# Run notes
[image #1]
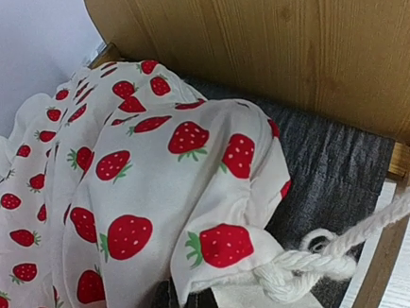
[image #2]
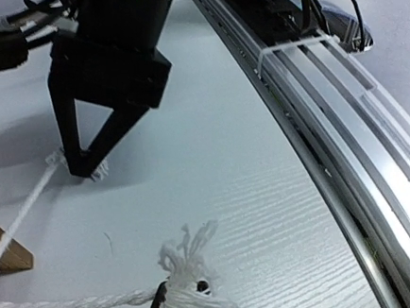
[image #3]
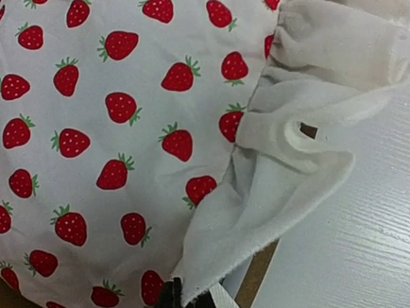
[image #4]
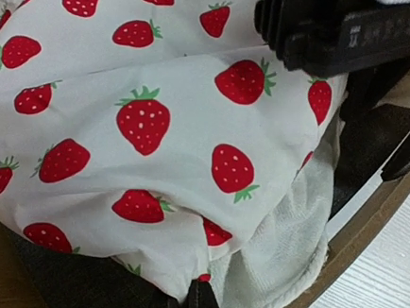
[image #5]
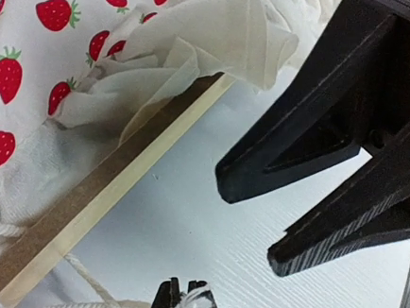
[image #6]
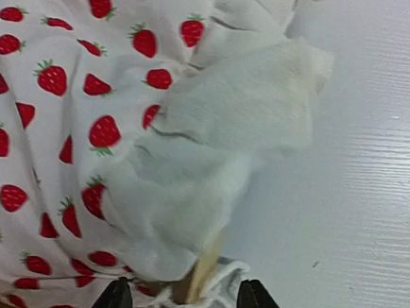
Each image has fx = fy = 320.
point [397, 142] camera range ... 24.5 centimeters
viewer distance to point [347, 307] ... 23.6 centimeters
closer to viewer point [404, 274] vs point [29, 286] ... point [29, 286]
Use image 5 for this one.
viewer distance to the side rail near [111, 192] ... 13.6 centimeters
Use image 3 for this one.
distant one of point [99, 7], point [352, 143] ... point [352, 143]
